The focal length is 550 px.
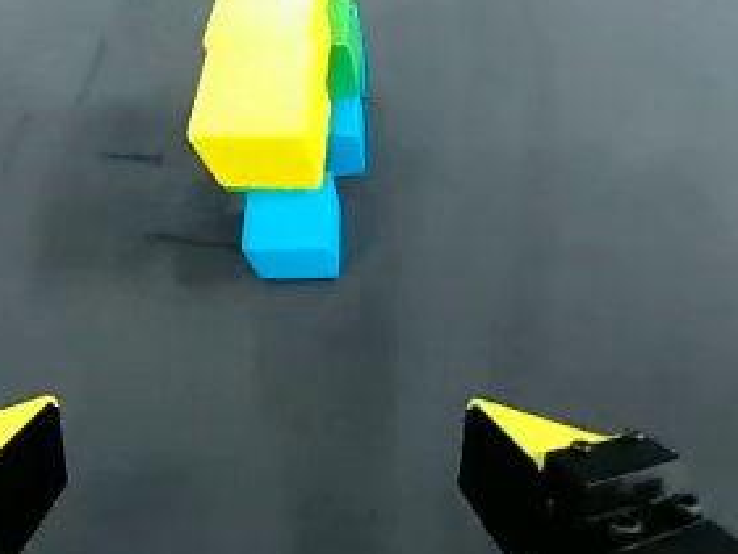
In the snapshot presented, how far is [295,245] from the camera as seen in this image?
0.183 metres

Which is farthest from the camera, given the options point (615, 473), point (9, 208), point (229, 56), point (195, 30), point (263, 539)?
point (195, 30)

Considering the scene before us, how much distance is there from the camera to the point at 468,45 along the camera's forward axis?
0.242 m

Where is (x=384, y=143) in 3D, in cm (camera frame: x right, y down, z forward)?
(0.7, -5.6, 22.8)

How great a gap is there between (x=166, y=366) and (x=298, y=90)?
123 mm

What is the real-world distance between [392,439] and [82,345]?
0.129m

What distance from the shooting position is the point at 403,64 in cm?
24.1

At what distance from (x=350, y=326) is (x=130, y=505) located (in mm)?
109

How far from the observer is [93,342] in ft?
0.674

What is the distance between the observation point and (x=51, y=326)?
20.8 cm

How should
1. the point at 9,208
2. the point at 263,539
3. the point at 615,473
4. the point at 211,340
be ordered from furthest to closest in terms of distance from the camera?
the point at 9,208
the point at 211,340
the point at 263,539
the point at 615,473

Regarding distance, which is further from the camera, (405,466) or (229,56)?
(405,466)

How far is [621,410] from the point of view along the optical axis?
0.613 feet

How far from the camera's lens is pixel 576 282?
0.669 feet

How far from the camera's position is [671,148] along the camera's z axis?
0.219 meters

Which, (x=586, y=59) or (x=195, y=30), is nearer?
(x=586, y=59)

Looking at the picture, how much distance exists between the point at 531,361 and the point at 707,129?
0.142 metres

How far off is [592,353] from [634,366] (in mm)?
19

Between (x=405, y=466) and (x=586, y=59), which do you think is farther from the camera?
(x=586, y=59)

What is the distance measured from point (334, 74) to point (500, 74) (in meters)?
0.091

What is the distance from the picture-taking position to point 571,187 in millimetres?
216

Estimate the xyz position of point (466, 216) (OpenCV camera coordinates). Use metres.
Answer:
(0.039, -0.023, 0.215)

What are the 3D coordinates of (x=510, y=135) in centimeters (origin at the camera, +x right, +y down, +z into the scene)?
(6.2, -5.8, 22.6)
